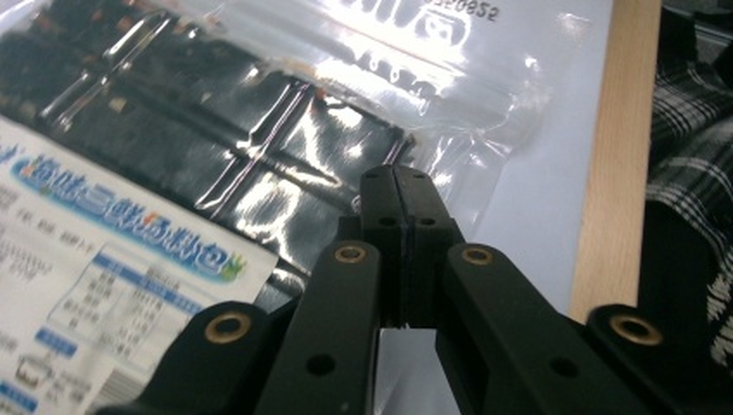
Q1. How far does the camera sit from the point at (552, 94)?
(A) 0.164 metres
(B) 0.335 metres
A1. A

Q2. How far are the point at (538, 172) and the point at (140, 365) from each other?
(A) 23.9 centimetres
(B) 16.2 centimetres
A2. B

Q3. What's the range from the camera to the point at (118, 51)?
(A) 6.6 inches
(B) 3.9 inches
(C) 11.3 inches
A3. A

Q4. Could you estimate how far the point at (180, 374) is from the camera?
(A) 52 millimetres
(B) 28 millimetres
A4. A

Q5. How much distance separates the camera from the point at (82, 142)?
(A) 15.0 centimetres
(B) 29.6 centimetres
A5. A

